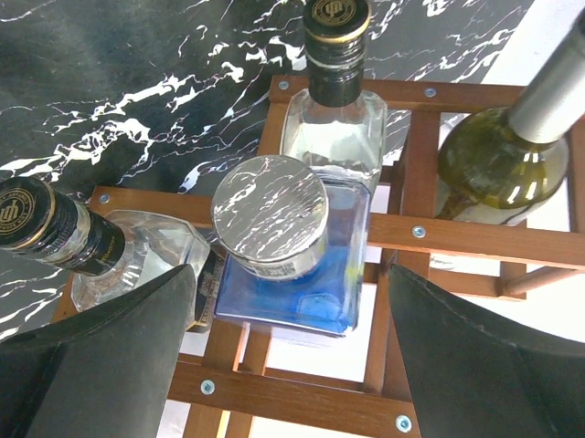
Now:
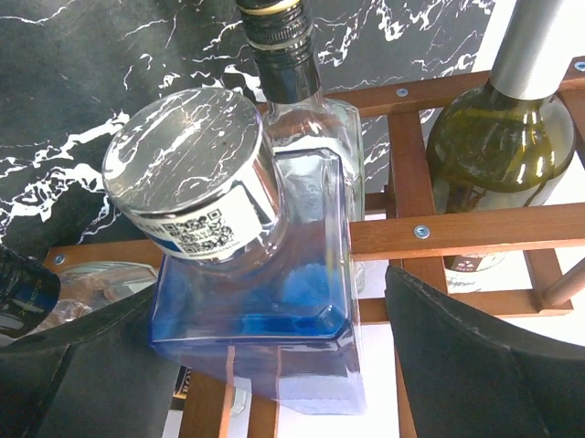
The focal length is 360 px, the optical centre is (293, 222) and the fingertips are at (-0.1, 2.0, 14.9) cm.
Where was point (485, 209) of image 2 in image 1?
[476, 221]
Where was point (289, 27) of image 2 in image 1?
[345, 54]
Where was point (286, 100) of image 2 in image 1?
[329, 104]
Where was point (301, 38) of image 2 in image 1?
[354, 62]
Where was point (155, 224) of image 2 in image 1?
[248, 264]
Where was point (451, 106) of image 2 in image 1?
[470, 119]
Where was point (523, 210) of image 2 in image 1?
[507, 228]
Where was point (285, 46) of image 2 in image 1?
[338, 67]
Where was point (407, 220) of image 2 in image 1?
[408, 219]
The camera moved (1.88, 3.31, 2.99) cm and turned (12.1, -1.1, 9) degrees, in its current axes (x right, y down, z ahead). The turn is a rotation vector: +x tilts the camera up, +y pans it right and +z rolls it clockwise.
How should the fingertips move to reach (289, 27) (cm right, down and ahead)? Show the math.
In image 1: (345, 54)
Lens distortion: small
Without the rotation = (345, 54) rotated by (-12.1, 1.1, -9) degrees = (329, 133)
Parallax in y = 133 − 27 = 106 px
Pixels from centre = 133 − 222 = -89 px
Depth = (focal length × move down − pixels from centre × move ahead) ÷ parallax = (360 × 3.31 − (-89) × 2.99) ÷ 106 = (1191.6 − (-266.11)) ÷ 106 = 1457.71 ÷ 106 = 13.8 cm
Right of the camera = (x − centre x) × depth ÷ focal length = (289 − 293) × 13.8 ÷ 360 = -0.2 cm
Down from the camera = (y − centre y) × depth ÷ focal length = (27 − 222) × 13.8 ÷ 360 = -7.5 cm
Offset = (right, down, depth) − fingertips = (-0.2, -7.5, 13.8) − (-0.1, 2.0, 14.9) = (-0.1, -9.5, -1.1) cm
Is that point where the fingertips would close? no
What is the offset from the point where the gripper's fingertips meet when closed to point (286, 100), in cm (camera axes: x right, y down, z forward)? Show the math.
In image 1: (329, 104)
Lens distortion: small
Without the rotation = (329, 104) rotated by (-12.1, 1.1, -9) degrees = (322, 179)
Parallax in y = 179 − 100 = 79 px
Pixels from centre = 179 − 222 = -43 px
Depth = (focal length × move down − pixels from centre × move ahead) ÷ parallax = (360 × 3.31 − (-43) × 2.99) ÷ 79 = (1191.6 − (-128.57)) ÷ 79 = 1320.17 ÷ 79 = 16.7 cm
Right of the camera = (x − centre x) × depth ÷ focal length = (286 − 293) × 16.7 ÷ 360 = -0.3 cm
Down from the camera = (y − centre y) × depth ÷ focal length = (100 − 222) × 16.7 ÷ 360 = -5.7 cm
Offset = (right, down, depth) − fingertips = (-0.3, -5.7, 16.7) − (-0.1, 2.0, 14.9) = (-0.2, -7.7, 1.8) cm
Is that point where the fingertips would close? no
